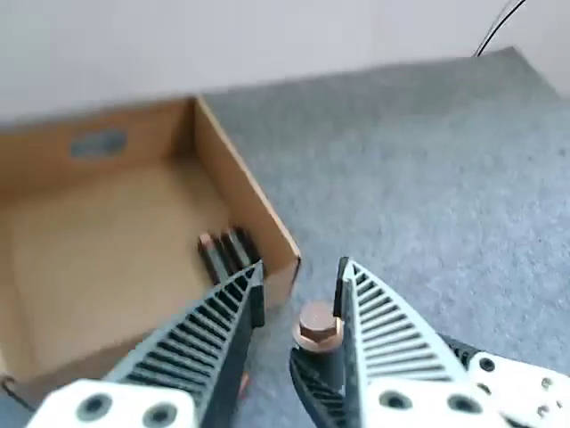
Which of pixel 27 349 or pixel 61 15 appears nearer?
pixel 27 349

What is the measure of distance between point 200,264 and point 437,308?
0.20 meters

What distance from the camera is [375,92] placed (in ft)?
1.64

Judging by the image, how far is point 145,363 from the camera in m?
0.08

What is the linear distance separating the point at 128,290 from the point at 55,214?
0.323 ft

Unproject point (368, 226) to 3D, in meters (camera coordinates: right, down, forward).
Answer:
(0.076, 0.011, 0.365)

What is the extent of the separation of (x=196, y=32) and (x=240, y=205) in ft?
0.61

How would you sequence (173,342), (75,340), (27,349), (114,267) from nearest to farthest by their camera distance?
1. (173,342)
2. (27,349)
3. (75,340)
4. (114,267)

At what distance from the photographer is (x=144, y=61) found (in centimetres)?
39.3

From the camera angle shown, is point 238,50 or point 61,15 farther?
point 238,50

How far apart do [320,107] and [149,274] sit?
0.27 m

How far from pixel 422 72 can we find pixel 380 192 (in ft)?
0.81

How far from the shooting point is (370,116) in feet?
1.54

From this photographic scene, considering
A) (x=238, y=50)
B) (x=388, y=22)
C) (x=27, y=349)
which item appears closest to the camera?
(x=27, y=349)

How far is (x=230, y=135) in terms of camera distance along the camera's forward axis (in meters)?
0.41

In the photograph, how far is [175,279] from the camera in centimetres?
32.0

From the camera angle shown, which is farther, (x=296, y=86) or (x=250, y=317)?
(x=296, y=86)

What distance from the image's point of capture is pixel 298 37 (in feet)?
1.45

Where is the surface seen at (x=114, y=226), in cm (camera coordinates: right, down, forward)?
(-14.6, 1.0, 34.6)

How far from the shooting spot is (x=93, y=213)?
35.0 cm

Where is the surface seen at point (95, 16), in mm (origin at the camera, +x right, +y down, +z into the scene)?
(-161, -168, 344)

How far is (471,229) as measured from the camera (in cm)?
38.2

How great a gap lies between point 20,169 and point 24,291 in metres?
0.09
